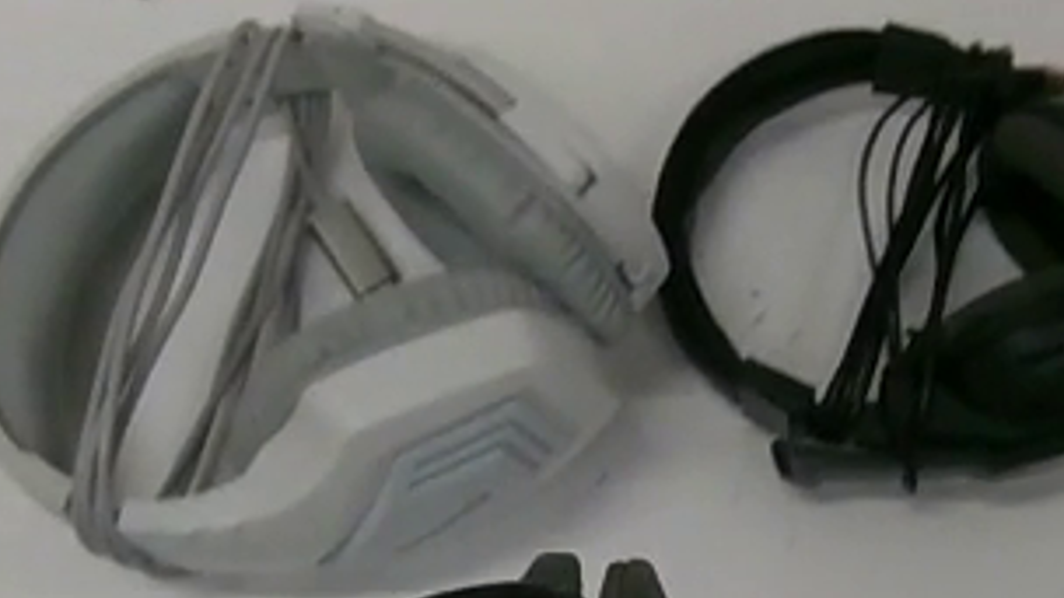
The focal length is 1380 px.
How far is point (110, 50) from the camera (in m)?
0.527
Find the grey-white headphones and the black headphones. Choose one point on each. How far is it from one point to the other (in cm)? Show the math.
Grey-white headphones: pixel (488, 246), depth ≈ 41.1 cm
Black headphones: pixel (1030, 372), depth ≈ 42.4 cm
Gap in the image plane ≈ 17.0 cm
Depth gap = 42.4 - 41.1 = 1.3 cm
Straight-line distance = √(gap in the image plane² + depth gap²) = √(17.0² + 1.3²) = 17.0 cm
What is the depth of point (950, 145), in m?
0.496
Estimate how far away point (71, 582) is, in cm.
45.0
